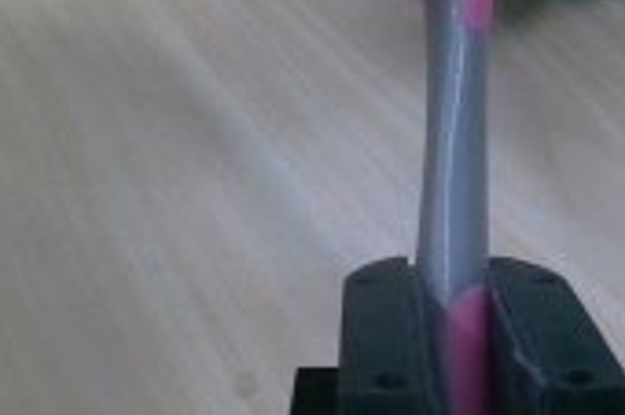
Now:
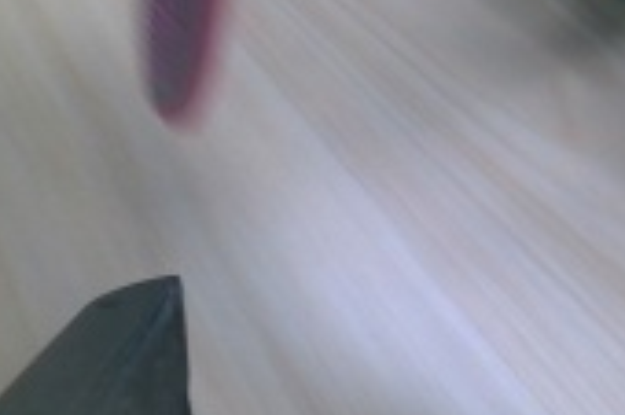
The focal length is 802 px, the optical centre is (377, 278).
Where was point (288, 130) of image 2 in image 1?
[219, 105]
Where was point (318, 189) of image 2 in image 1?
[244, 158]
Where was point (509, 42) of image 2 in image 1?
[422, 27]
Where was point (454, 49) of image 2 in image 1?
[372, 33]
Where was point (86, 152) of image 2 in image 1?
[34, 124]
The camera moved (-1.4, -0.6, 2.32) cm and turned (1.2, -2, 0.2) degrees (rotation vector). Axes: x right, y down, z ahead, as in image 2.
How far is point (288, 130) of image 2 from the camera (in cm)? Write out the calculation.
Same point in image 1: (219, 105)
Lens distortion: small
With the camera's turn undone = (219, 105) rotated by (-1.2, 2, -0.2) degrees = (248, 124)
Disparity in x = 248 - 288 = -40 px
Pixels from centre = 248 - 377 = -129 px
Depth = (focal length * move right - pixels from centre * move ahead) / disparity = (802 * (-1.4) - (-129) * 2.32) / (-40) = (-1122.8 - (-299.28)) / (-40) = -823.52 / (-40) = 20.6 cm
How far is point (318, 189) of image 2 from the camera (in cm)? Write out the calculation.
Same point in image 1: (244, 158)
Lens distortion: small
With the camera's turn undone = (244, 158) rotated by (-1.2, 2, -0.2) degrees = (273, 176)
Disparity in x = 273 - 318 = -45 px
Pixels from centre = 273 - 377 = -104 px
Depth = (focal length * move right - pixels from centre * move ahead) / disparity = (802 * (-1.4) - (-104) * 2.32) / (-45) = (-1122.8 - (-241.28)) / (-45) = -881.52 / (-45) = 19.6 cm
